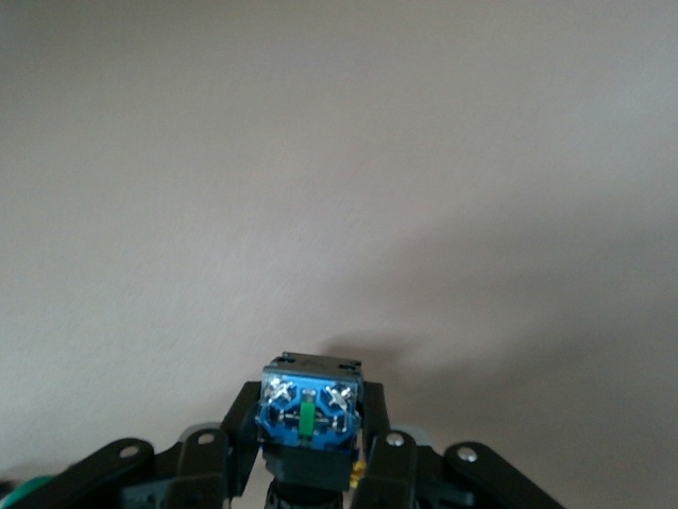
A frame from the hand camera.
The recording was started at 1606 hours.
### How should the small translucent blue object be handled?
It should be held gently by its sides so that its casing is not crushed.

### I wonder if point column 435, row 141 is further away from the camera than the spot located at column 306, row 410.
Yes.

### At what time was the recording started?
1606 hours

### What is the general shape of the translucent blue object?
It has a roughly boxy shape.

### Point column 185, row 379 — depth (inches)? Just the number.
8.0

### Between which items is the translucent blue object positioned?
Between the black gripper fingers

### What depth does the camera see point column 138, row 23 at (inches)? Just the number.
8.3

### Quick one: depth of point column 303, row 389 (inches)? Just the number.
5.4

